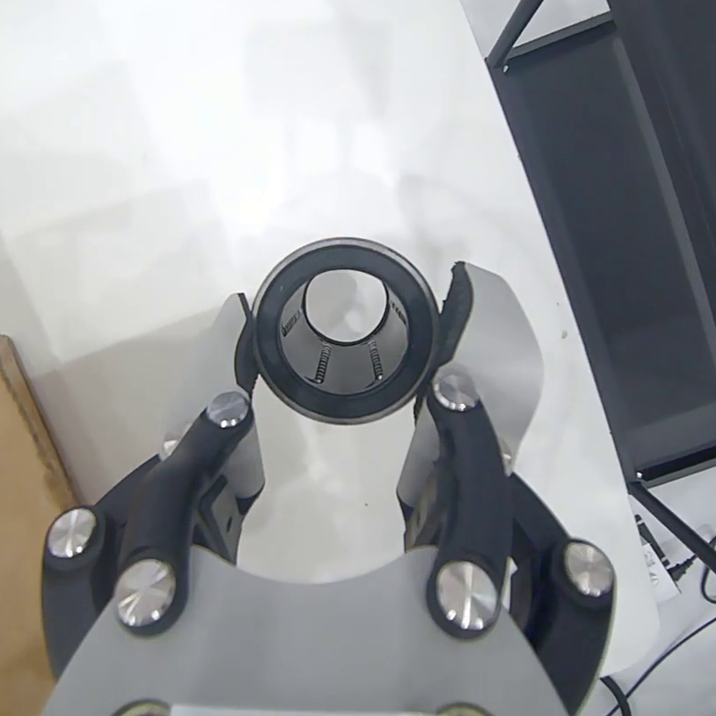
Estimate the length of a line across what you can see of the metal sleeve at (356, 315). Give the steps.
Real size ≈ 5.2 cm
Edges: (289, 405), (401, 256)
Size in the image = sqrt((401 - 289)^2 + (405 - 256)^2) = 186 px
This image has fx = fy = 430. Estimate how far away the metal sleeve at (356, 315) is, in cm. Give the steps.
Distance = focal length * real size / size in the image = 430 * 5.2 / 186 = 12.0 cm
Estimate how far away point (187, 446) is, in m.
0.085
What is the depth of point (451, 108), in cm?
20.1
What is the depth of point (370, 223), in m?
0.211
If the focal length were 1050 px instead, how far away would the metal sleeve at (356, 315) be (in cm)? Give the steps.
Distance = focal length * real size / size in the image = 1050 * 5.2 / 186 = 29.4 cm
